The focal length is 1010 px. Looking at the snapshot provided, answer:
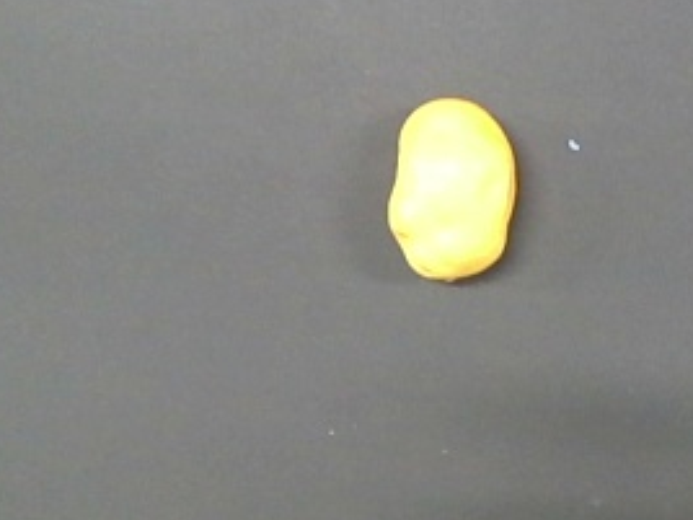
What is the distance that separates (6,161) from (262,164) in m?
0.145

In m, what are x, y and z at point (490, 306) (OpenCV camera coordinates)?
(0.081, 0.026, 0.556)

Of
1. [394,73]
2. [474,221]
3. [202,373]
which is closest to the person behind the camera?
[474,221]

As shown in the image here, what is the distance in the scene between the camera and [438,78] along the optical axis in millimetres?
546

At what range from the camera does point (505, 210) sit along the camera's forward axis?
0.515m

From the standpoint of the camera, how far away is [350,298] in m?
0.568

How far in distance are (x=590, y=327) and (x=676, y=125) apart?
0.390 ft

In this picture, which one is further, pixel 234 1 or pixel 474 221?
pixel 234 1

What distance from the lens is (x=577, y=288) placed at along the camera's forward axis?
1.792 feet

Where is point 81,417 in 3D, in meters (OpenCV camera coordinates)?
(-0.153, 0.093, 0.602)

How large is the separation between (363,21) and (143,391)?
244 millimetres

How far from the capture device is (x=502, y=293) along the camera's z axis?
0.553 m

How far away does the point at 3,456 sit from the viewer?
0.612 meters

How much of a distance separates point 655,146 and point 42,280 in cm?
35.2

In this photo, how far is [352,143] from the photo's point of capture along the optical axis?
0.558 meters

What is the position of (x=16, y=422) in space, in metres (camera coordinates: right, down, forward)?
(-0.192, 0.096, 0.608)

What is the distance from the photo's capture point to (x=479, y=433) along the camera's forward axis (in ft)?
1.852

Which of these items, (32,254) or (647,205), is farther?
(32,254)

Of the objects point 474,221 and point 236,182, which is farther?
point 236,182

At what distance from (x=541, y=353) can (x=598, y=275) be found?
5.4 centimetres

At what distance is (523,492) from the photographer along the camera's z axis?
0.564 m

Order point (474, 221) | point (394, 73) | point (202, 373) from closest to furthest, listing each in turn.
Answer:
point (474, 221) < point (394, 73) < point (202, 373)

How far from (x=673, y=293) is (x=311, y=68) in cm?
23.3
